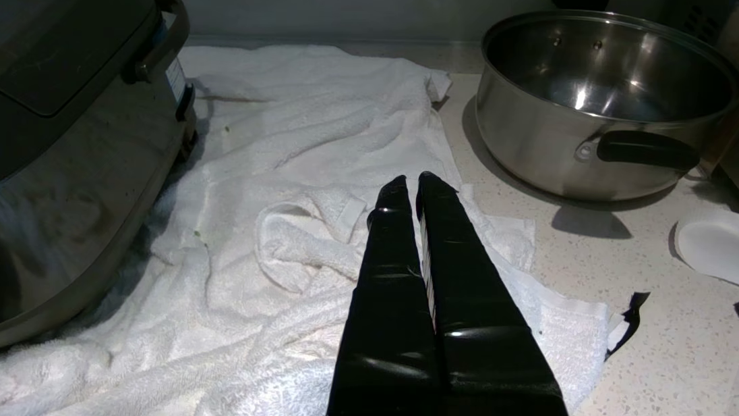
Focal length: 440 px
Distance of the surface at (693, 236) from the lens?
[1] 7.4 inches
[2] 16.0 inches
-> [2]
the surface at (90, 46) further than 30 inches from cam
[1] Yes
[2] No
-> [2]
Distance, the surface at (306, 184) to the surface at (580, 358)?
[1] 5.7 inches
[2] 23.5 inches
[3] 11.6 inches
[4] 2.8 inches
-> [3]
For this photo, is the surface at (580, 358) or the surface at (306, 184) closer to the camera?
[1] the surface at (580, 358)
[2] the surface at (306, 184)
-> [1]
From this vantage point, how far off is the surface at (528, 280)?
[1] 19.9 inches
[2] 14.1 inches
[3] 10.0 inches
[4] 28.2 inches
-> [2]
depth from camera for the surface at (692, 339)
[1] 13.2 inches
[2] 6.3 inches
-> [1]
